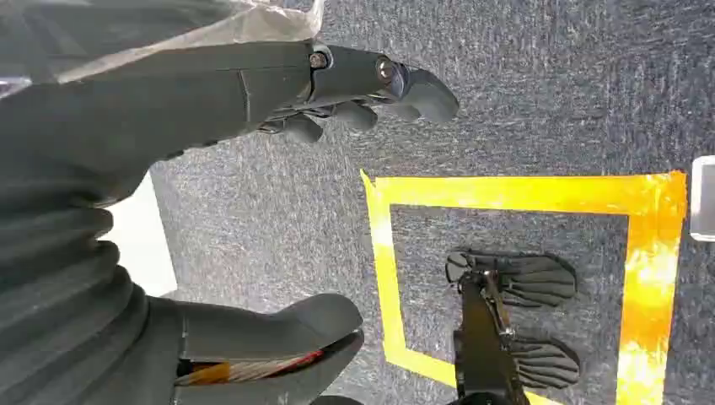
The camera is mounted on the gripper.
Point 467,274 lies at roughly 71.1cm from the camera.
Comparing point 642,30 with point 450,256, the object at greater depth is point 450,256.
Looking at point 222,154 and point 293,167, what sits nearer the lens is point 293,167.
